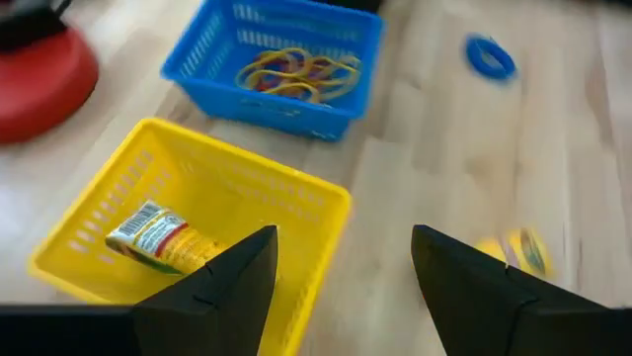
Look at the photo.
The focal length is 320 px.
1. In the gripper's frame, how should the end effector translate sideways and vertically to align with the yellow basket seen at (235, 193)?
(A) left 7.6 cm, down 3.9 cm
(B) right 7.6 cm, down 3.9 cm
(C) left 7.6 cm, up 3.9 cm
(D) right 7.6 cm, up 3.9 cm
A
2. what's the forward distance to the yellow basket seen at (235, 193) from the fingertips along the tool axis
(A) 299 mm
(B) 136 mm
B
